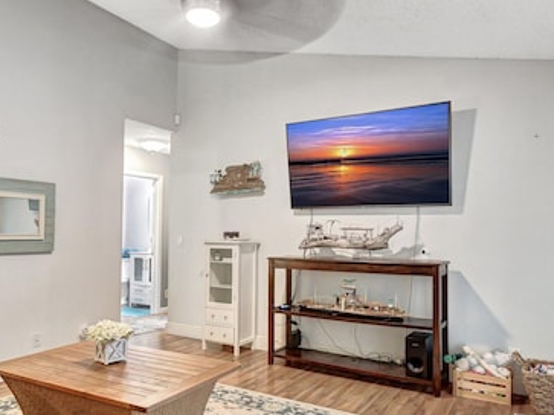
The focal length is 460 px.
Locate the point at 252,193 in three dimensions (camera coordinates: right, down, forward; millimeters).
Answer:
(-260, -140, 4933)

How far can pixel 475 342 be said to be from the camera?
3.69m

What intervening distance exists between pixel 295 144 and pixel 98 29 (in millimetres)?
2185

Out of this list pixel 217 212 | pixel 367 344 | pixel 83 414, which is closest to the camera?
pixel 83 414

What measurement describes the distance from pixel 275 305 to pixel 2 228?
2.42 meters

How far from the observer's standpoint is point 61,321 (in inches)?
161

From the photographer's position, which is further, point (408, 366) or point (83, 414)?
point (408, 366)

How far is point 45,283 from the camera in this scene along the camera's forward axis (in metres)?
3.98

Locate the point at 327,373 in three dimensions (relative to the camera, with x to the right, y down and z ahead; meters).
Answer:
(0.43, 1.43, 3.92)

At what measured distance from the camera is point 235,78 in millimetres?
5130

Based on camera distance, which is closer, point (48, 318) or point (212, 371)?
point (212, 371)

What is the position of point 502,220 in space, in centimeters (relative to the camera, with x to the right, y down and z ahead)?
(176, 11, 369)

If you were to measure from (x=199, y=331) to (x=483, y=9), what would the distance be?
13.1 ft

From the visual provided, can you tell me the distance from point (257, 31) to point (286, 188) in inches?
57.9

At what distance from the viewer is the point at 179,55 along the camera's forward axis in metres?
5.53

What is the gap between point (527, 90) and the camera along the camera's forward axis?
3.66 m

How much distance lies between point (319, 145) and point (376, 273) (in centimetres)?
129

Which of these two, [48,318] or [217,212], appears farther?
[217,212]

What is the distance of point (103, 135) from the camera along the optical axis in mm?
4581

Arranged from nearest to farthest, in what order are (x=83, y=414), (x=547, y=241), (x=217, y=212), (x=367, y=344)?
(x=83, y=414), (x=547, y=241), (x=367, y=344), (x=217, y=212)

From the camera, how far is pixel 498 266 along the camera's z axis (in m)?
3.68

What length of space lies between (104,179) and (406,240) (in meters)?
2.94

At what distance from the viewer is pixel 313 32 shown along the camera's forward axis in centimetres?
403
